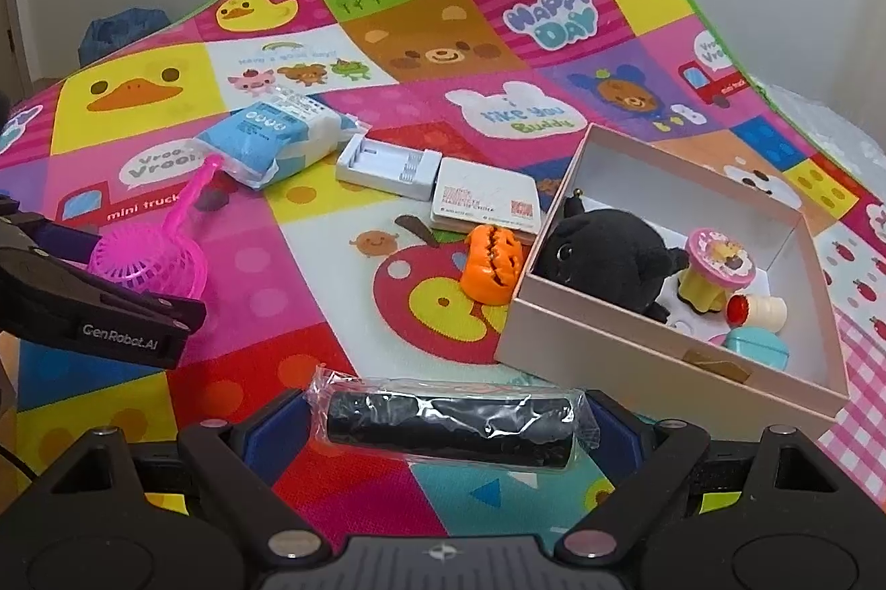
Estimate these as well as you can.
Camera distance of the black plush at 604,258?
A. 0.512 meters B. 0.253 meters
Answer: B.
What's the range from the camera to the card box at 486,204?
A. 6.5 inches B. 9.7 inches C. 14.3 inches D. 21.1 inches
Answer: C.
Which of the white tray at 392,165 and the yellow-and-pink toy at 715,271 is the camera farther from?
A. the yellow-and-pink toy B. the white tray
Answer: B.
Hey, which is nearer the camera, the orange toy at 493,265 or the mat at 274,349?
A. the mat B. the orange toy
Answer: A.
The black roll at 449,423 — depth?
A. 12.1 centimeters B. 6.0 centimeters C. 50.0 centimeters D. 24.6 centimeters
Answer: A.
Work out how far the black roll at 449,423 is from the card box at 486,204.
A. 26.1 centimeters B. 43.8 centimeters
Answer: A.
